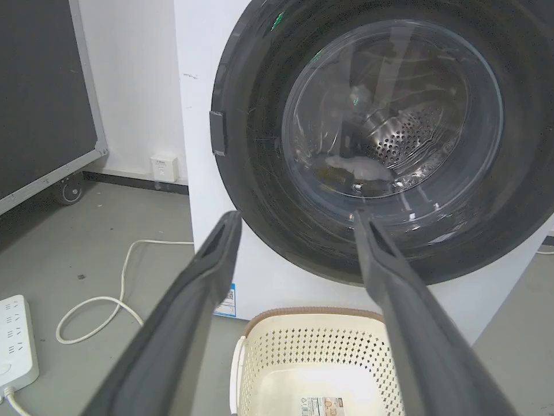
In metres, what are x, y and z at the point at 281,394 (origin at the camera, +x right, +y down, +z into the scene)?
(0.009, 0.358, 0.543)

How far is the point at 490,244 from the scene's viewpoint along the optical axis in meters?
0.387

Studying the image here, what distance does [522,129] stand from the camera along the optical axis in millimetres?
320

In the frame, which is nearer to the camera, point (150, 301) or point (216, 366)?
point (216, 366)

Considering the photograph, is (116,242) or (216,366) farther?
(116,242)

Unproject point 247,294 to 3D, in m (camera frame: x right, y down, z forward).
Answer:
(-0.061, 0.184, 0.607)

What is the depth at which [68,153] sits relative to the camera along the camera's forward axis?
0.970 metres

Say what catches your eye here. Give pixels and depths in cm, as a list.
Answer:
- black wheeled case (8, 104): 73.7 cm
- door (539, 144): 31.5 cm

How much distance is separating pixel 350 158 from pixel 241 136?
0.591 feet

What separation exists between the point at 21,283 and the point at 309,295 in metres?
0.756

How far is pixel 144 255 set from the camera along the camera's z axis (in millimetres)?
872

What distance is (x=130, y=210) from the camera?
3.545 feet

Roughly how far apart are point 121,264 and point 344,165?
0.708 metres

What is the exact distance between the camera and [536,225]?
0.353 metres

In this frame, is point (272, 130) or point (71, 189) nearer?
point (272, 130)

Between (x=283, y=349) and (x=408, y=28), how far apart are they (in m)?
0.579

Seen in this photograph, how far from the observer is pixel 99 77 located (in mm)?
1002

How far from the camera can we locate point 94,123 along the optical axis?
1.056 m
